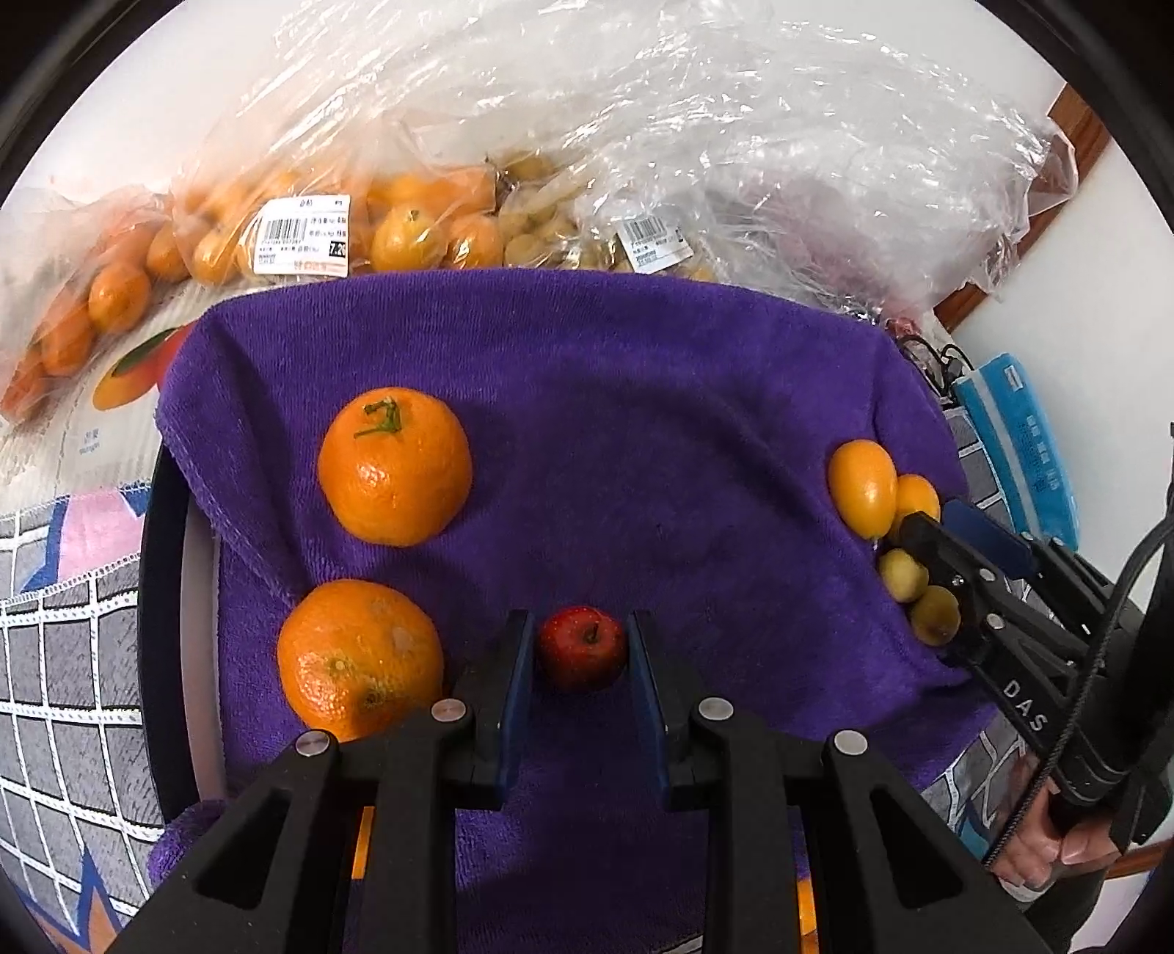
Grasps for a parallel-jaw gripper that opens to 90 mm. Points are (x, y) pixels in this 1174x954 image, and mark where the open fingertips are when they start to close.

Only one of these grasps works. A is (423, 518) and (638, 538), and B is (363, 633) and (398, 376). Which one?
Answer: B

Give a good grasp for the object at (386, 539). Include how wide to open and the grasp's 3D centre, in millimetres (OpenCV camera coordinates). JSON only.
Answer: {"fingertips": [[296, 517], [504, 462]], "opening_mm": 64, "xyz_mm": [-51, -6, 122]}

